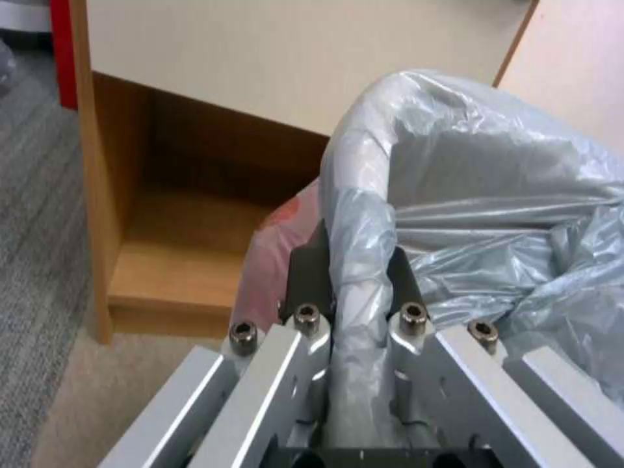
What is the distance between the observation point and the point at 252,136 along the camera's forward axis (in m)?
0.630

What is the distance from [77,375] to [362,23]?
427 millimetres

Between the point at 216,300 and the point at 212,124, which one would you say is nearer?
the point at 216,300

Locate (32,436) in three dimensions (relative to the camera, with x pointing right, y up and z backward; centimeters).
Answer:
(-29.0, -15.6, -32.8)

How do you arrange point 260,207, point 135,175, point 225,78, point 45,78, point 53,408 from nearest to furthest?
point 225,78 → point 53,408 → point 135,175 → point 260,207 → point 45,78

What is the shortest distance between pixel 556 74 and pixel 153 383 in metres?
0.921

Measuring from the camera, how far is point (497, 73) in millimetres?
321

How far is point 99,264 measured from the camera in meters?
0.352

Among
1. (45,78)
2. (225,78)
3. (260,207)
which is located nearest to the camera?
(225,78)

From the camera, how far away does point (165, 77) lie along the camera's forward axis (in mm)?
262

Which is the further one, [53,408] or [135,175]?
[135,175]

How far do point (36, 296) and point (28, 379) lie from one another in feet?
0.320

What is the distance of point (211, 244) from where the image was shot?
482 millimetres

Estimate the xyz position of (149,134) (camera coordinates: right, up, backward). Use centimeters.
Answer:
(-28.0, 12.6, -54.5)

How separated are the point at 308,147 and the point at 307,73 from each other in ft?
1.251

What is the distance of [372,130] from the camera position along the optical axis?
0.374ft

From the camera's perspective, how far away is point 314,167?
68.9cm

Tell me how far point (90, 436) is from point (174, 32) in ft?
1.072

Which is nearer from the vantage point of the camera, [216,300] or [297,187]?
[216,300]

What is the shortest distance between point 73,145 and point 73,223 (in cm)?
18.4

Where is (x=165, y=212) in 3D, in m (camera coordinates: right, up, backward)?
(-0.227, 0.024, -0.491)

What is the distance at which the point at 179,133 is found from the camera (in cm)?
60.3

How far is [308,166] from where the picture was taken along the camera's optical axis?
686mm
